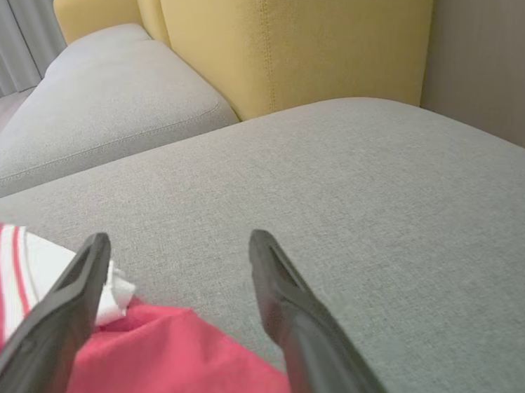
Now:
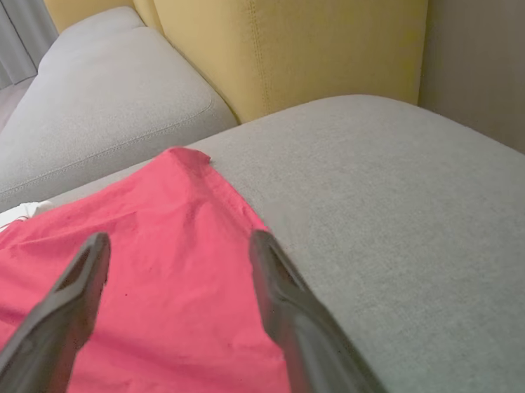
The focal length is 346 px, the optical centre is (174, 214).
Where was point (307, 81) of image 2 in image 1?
[313, 85]
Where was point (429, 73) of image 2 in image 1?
[430, 87]
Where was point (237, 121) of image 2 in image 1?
[242, 121]
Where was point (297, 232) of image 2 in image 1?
[307, 204]
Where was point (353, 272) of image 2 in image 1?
[364, 237]
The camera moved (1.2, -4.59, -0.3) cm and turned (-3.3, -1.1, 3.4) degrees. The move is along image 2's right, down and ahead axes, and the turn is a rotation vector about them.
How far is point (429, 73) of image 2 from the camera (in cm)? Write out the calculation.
Match in image 1: (430, 87)
Lens distortion: too large to triangulate
Depth by eye ≈ 57.5 cm
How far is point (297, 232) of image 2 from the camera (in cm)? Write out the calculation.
Match in image 1: (307, 204)
Lens distortion: small
Without the rotation = (307, 204) rotated by (3.3, 1.1, -3.4) degrees = (314, 176)
Disparity in y = 176 - 232 = -56 px
Pixels from centre = 176 - 214 = -38 px
Depth = (focal length · move down - pixels from centre · move ahead) / disparity = (346 · (-4.59) - (-38) · (-0.3)) / (-56) = (-1588.14 - 11.4) / (-56) = -1599.54 / (-56) = 28.6 cm
